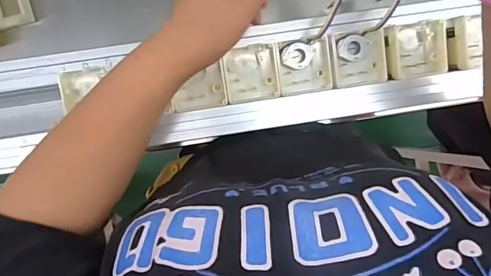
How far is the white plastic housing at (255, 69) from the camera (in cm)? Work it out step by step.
Opposite edges: (247, 45), (255, 100)
True size ≈ 5.4 cm
Apparent size = √((255 - 247)² + (100 - 45)²) = 56 px
Focal length ≈ 420 px
Distance from the camera = focal length × true size / apparent size = 420 × 5.4 / 56 = 40.5 cm
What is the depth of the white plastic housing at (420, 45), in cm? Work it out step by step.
Opposite edges: (386, 50), (447, 50)
True size ≈ 6.0 cm
Apparent size = 447 - 386 = 61 px
Distance from the camera = focal length × true size / apparent size = 420 × 6.0 / 61 = 41.3 cm
